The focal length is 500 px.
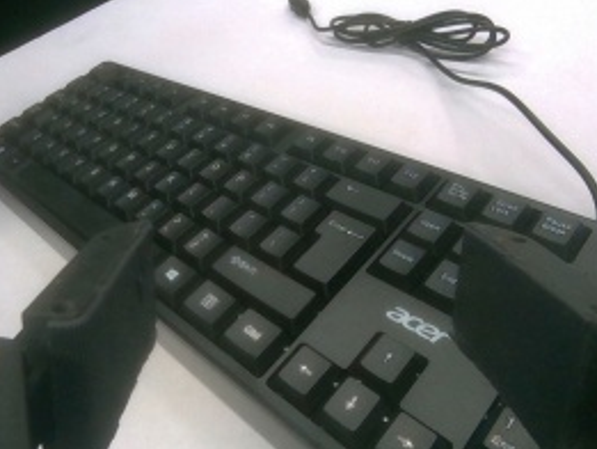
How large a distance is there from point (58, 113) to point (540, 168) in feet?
0.973

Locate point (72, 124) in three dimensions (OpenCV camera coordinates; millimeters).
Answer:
(-148, -65, 313)

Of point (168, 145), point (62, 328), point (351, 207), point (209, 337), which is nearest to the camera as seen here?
point (62, 328)

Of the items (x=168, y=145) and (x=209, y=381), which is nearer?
(x=209, y=381)

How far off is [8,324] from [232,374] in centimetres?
12.4

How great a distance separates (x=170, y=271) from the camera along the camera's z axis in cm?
20.6

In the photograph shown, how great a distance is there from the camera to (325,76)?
344 mm

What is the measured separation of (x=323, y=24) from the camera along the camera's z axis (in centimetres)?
40.7

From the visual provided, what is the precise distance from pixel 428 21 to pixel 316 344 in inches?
9.87

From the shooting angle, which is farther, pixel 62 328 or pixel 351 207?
pixel 351 207

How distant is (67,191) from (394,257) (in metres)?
0.180

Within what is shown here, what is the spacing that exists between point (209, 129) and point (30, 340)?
0.732 feet

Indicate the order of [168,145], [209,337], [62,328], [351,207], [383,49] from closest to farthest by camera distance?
[62,328], [209,337], [351,207], [168,145], [383,49]

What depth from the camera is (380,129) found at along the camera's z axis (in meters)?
0.288

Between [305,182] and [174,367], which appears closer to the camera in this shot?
[174,367]

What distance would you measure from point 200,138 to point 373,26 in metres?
0.173

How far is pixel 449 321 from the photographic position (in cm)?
17.3

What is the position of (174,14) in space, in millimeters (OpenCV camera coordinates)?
(-122, -207, 481)

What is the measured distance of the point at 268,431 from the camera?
172 mm

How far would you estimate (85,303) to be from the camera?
0.066 m

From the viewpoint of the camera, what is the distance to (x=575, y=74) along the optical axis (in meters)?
0.297

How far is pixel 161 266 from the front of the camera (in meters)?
0.208

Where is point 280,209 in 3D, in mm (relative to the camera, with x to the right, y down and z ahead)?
(-9, -7, 224)
